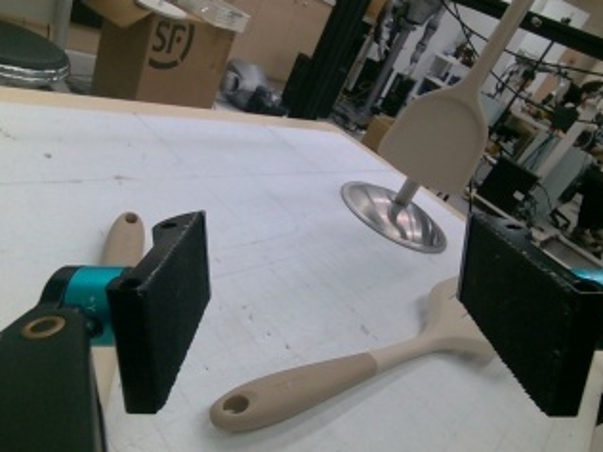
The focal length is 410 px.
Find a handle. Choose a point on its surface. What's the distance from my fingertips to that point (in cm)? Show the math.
Where the fingertips would meet: at (333, 245), depth ≈ 11.2 cm
Handle: at (283, 393), depth ≈ 20.8 cm
Ahead = object depth − fingertip depth = 20.8 − 11.2 = 9.6 cm
Right of the fingertips ≈ -1.6 cm
Down from the fingertips ≈ 8.1 cm
Distance = √(ahead² + right² + down²) = √(9.6² + (-1.6)² + 8.1²) = 12.7 cm
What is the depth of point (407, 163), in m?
0.458
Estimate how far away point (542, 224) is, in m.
3.022
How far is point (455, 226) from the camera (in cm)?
60.7
